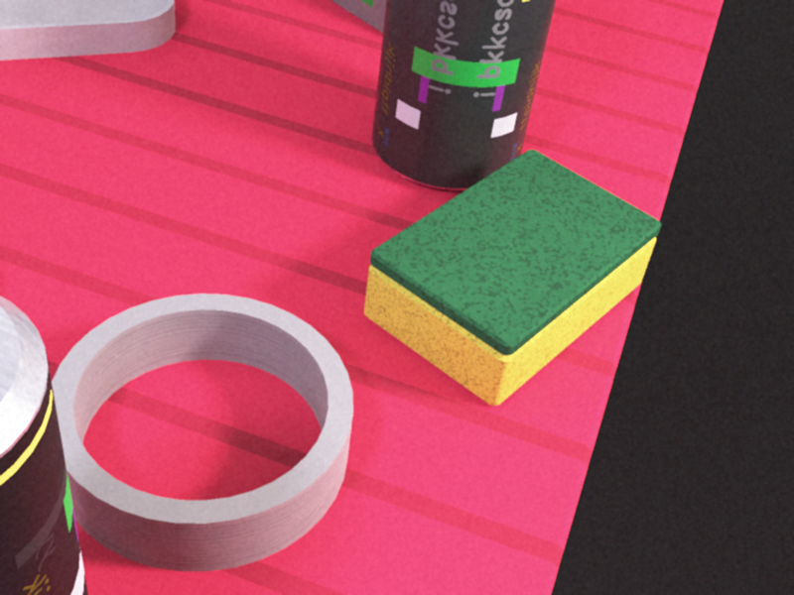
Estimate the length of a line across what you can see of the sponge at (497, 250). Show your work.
True size: about 6.8 cm
Edge pixels: (452, 198), (574, 339)
Size in pixels = sqrt((574 - 452)^2 + (339 - 198)^2) = 186 px
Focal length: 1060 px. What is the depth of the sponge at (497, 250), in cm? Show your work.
Depth = focal length * true size / size in pixels = 1060 * 6.8 / 186 = 38.8 cm
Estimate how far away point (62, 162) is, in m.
0.437
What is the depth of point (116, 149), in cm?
44.7
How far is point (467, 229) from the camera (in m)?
0.382
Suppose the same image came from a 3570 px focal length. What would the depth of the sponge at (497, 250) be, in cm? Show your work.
Depth = focal length * true size / size in pixels = 3570 * 6.8 / 186 = 130.5 cm
